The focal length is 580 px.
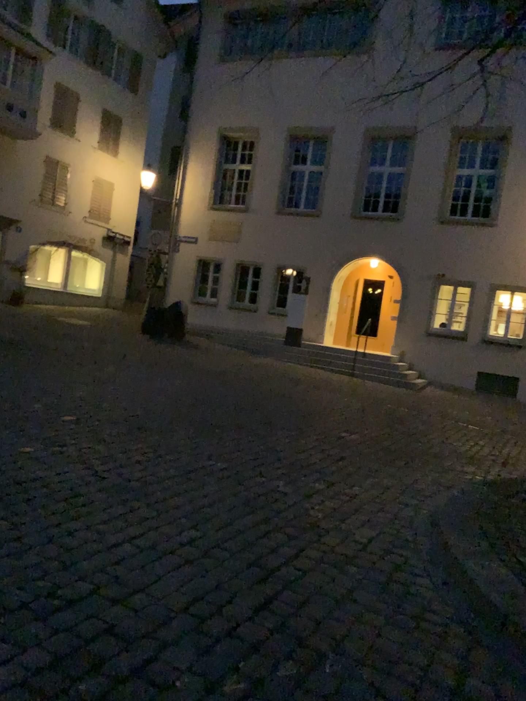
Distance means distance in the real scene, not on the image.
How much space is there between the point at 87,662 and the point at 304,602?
1.05 m

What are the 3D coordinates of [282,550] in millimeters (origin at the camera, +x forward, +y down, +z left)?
(3266, 1165, -113)

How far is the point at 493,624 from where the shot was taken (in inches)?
106

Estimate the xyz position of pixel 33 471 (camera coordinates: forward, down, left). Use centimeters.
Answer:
(383, 84, 151)

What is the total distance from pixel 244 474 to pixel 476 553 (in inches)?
73.2

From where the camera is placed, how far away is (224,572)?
2.88 meters

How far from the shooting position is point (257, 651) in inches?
89.5

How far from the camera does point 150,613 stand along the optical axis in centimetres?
240

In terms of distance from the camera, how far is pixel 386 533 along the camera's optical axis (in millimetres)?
3746

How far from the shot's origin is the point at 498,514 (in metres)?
4.06

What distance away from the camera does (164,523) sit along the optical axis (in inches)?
132

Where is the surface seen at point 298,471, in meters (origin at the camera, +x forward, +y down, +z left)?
(4.98, 1.10, -0.31)

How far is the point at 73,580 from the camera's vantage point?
8.40ft

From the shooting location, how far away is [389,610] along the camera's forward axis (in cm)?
274
